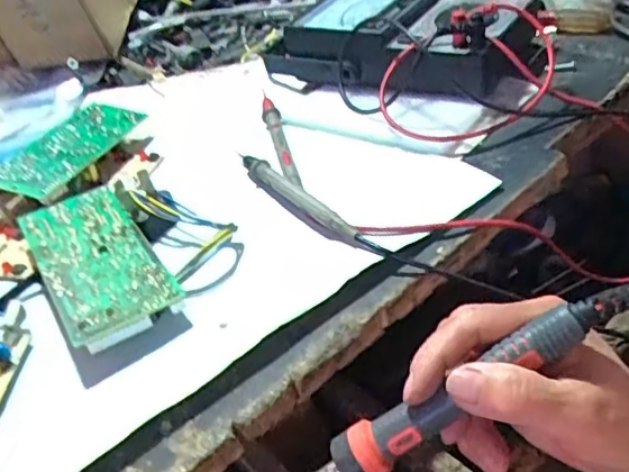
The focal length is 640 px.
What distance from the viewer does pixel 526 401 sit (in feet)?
0.791

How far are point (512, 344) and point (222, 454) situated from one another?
134mm

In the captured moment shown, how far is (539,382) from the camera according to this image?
0.811ft

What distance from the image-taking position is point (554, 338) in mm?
252

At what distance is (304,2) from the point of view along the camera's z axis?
57.9cm

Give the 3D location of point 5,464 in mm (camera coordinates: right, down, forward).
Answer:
(-132, 99, 295)

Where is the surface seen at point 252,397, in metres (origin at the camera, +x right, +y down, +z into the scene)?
(-0.027, 0.073, 0.291)

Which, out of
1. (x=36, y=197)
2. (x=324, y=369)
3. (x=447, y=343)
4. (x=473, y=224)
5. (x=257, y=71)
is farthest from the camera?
(x=257, y=71)

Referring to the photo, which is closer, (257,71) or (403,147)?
(403,147)

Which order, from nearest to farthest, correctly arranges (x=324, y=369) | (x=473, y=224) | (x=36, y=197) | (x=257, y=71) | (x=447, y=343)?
(x=447, y=343), (x=324, y=369), (x=473, y=224), (x=36, y=197), (x=257, y=71)

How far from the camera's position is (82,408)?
307mm

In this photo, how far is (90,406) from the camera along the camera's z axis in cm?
30.6

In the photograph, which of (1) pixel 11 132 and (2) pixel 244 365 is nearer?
(2) pixel 244 365

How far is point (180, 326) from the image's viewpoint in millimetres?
333

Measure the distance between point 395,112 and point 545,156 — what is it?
109 millimetres

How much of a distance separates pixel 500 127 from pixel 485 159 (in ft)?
0.089

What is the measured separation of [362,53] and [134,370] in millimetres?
261

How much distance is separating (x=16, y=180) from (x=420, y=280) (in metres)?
0.267

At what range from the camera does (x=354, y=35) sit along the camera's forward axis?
0.444m

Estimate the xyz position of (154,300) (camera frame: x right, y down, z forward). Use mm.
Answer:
(-77, 32, 329)

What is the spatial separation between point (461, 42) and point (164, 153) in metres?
0.222

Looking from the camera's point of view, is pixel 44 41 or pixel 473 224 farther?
pixel 44 41

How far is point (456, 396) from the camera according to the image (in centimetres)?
25.5
